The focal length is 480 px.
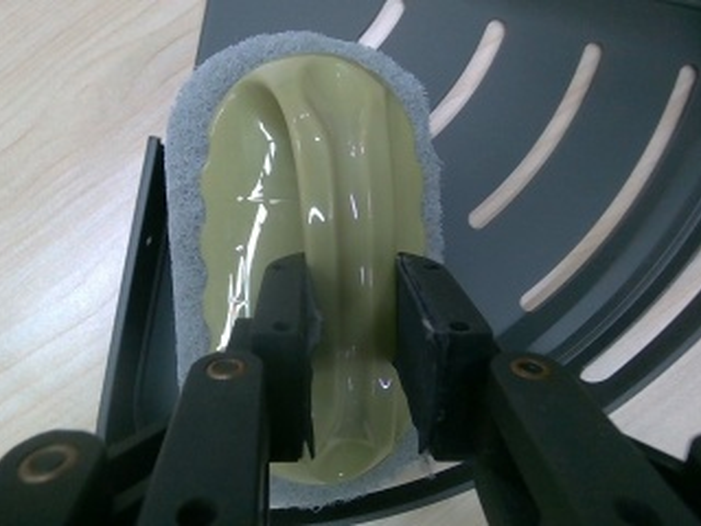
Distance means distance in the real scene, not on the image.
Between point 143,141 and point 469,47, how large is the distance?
13.2cm

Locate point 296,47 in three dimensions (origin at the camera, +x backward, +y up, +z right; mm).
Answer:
(-112, 51, -13)

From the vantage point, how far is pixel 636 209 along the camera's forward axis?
0.672ft

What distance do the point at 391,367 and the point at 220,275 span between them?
4.3 cm

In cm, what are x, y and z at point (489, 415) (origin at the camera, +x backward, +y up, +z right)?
(-7.6, -2.4, 2.1)

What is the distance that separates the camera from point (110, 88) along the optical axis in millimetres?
171

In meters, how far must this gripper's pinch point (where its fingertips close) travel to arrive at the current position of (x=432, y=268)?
0.024

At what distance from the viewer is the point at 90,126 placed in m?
0.171

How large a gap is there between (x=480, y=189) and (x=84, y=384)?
175mm

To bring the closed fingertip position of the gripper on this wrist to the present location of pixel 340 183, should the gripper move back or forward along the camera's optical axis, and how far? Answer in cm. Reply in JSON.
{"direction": "back", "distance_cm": 1.8}

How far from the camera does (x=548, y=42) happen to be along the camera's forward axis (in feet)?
0.638

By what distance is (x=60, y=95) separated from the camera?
0.169 metres

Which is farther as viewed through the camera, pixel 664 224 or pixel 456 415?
pixel 664 224

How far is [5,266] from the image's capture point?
0.171 m

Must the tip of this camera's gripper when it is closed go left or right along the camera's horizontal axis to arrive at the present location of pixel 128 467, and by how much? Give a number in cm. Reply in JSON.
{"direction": "left", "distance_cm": 3.0}

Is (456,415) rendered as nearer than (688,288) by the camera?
Yes

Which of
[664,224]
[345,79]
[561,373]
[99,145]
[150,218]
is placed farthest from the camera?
[664,224]

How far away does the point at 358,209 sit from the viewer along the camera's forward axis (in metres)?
0.097

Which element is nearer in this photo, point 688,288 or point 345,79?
point 345,79

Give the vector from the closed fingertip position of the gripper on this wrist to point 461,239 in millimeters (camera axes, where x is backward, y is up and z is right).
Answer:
(-81, 17, 45)

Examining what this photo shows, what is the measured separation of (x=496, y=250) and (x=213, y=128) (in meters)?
0.132

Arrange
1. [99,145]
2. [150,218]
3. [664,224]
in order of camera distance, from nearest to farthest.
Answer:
1. [150,218]
2. [99,145]
3. [664,224]

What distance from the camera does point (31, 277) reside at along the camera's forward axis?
0.565 feet

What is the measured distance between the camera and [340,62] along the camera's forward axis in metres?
0.097

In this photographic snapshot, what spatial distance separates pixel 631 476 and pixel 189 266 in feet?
0.307

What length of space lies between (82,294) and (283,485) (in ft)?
0.371

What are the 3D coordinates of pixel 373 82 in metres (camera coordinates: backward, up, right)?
(-0.098, 0.037, 0.005)
